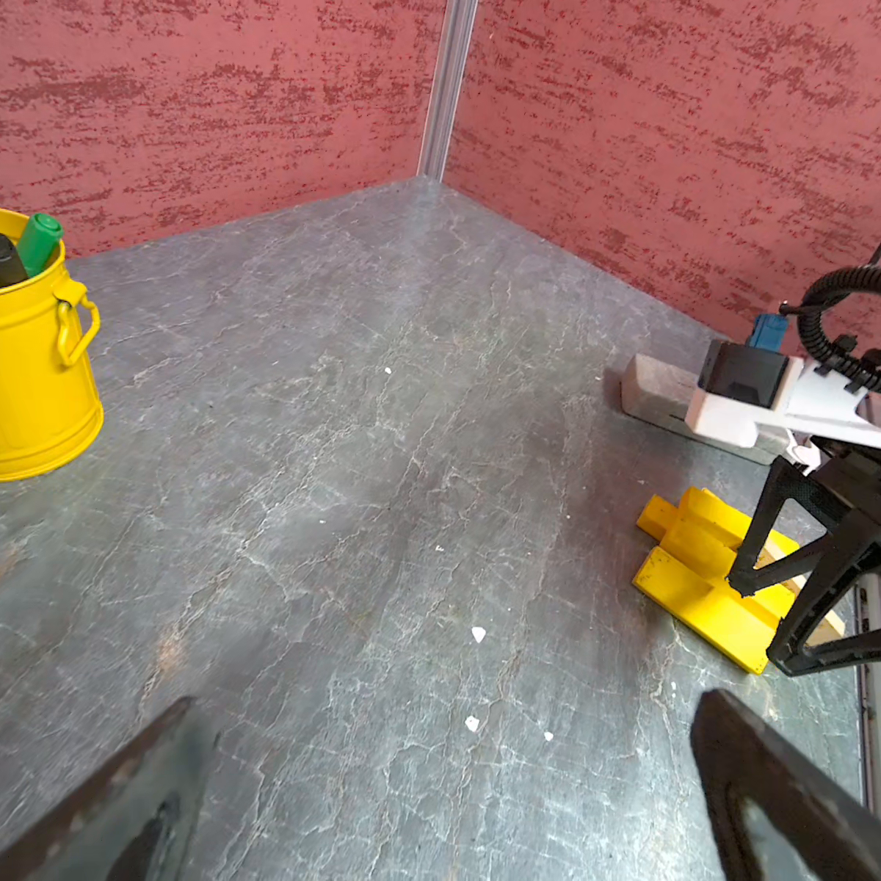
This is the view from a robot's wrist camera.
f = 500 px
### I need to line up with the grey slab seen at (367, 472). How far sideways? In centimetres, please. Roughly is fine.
left 6 cm

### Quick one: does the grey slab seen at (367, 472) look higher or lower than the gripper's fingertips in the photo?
higher

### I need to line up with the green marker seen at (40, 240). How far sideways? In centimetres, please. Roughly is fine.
left 22 cm

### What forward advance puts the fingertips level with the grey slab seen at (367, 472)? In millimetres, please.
258 mm

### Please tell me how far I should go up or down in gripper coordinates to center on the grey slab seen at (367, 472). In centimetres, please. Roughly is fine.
down 10 cm

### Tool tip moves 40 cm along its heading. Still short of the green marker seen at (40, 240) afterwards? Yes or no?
no

